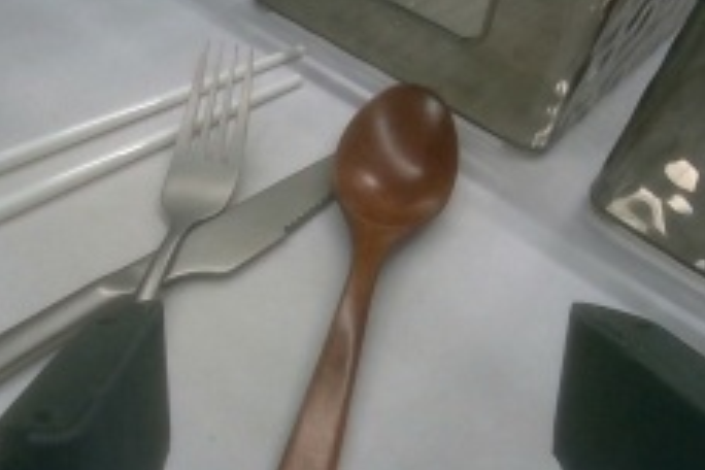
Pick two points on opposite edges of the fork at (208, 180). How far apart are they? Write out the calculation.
Physical span ≈ 2.4 cm
Edges: (168, 169), (233, 187)
Span in pixels = √((233 - 168)² + (187 - 169)²) = 67 px
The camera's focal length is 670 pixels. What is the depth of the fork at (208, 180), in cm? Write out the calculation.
Distance from the camera = focal length × physical span / span in pixels = 670 × 2.4 / 67 = 24.0 cm
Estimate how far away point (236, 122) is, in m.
0.23
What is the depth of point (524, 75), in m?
0.23
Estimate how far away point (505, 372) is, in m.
0.20
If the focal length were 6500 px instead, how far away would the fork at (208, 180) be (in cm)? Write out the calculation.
Distance from the camera = focal length × physical span / span in pixels = 6500 × 2.4 / 67 = 232.8 cm
